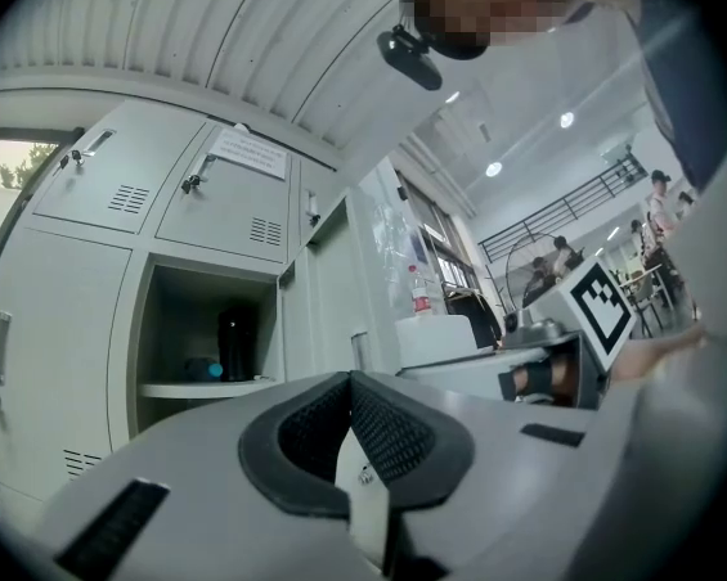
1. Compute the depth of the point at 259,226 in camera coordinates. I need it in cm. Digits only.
37.2
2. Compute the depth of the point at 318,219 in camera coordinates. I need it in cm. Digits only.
45.7
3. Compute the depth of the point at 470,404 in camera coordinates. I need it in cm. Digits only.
6.8
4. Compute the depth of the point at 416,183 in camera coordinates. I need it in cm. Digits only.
440.2
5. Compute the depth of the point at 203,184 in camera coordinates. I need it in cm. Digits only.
30.4
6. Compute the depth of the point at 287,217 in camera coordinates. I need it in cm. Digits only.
43.3
